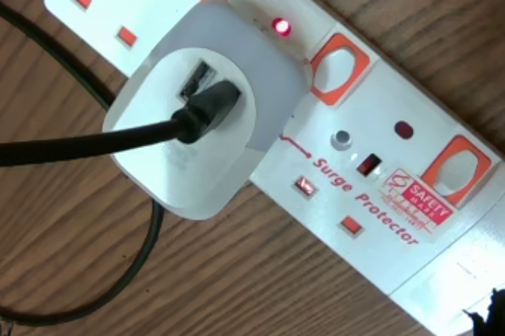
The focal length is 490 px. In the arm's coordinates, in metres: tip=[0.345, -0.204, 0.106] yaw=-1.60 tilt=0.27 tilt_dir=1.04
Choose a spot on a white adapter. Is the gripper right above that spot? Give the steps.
White adapter: at (213, 50)
Going straight down, the gripper lands at: (308, 160)
Gap right in the image ≈ -0.025 m
Gap up in the image ≈ 0.042 m
Image right, in the arm's axes = (cos(yaw), sin(yaw)) = (cos(-1.60), sin(-1.60)) = (-0.029, -1.000)
Image up, in the arm's axes = (-sin(yaw), cos(yaw)) = (1.000, -0.029)
Move = gap right × image right + gap up × image up = -0.025 × (-0.029, -1.000) + 0.042 × (1.000, -0.029) = (0.043, 0.024) m
Target = tip + move = (0.345, -0.204) + (0.043, 0.024) = (0.388, -0.180) m
Distance to move = √(0.043² + 0.024²) = 0.049 m
Lined up (within 0.02 m)? 0.049 ≥ 0.02, so no
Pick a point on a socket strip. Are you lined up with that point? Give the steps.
Socket strip: at (380, 172)
Going straight down, the gripper lands at: (308, 160)
Gap right in the image ≈ 0.025 m
Gap up in the image ≈ -0.002 m
Image right, in the arm's axes = (cos(yaw), sin(yaw)) = (cos(-1.60), sin(-1.60)) = (-0.029, -1.000)
Image up, in the arm's axes = (-sin(yaw), cos(yaw)) = (1.000, -0.029)
Move = gap right × image right + gap up × image up = 0.025 × (-0.029, -1.000) + (-0.002) × (1.000, -0.029) = (-0.003, -0.025) m
Target = tip + move = (0.345, -0.204) + (-0.003, -0.025) = (0.342, -0.229) m
Distance to move = √((-0.003)² + (-0.025)²) = 0.025 m
Lined up (within 0.02 m)? 0.025 ≥ 0.02, so no
